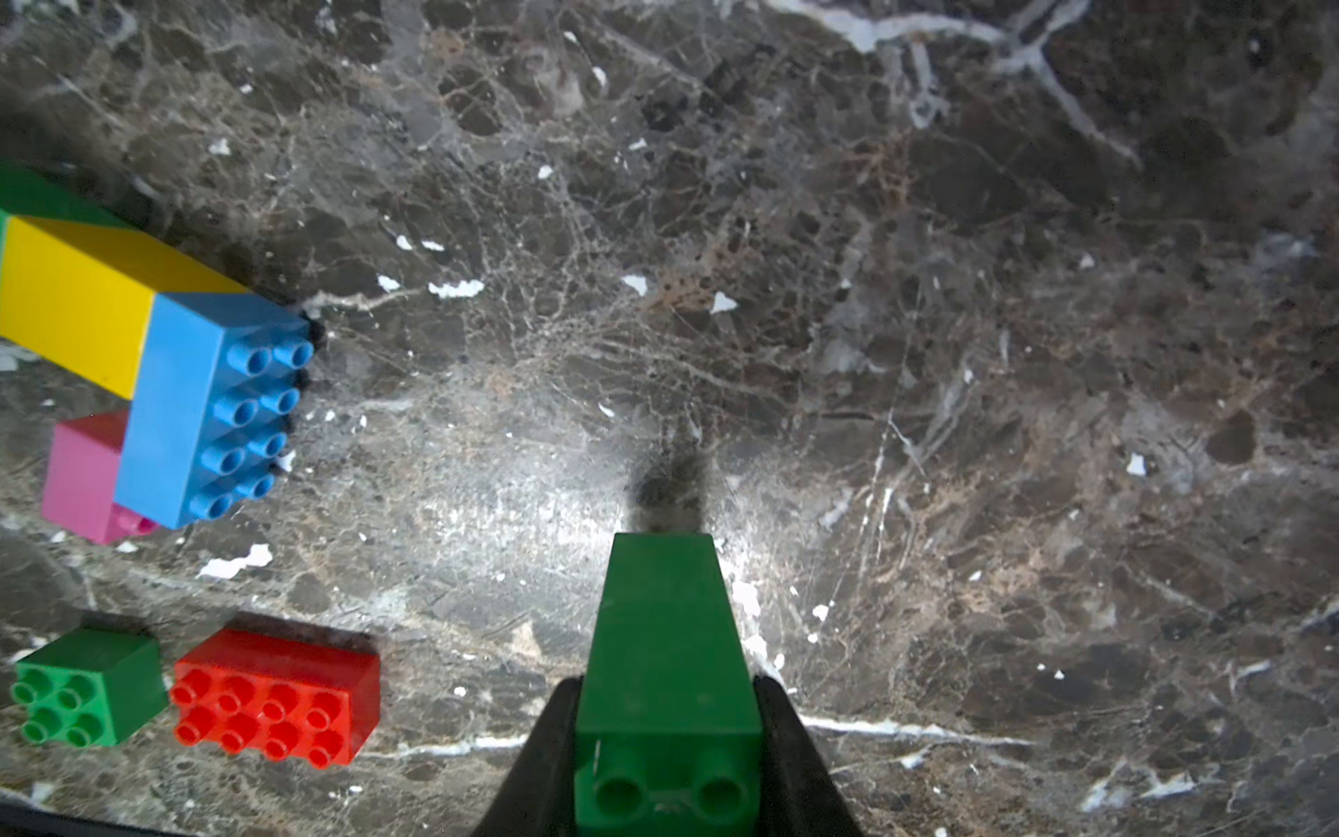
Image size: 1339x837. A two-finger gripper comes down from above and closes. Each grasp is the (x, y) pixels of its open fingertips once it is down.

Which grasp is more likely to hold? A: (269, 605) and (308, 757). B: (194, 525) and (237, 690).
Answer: A

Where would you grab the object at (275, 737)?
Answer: [[286, 594], [294, 767]]

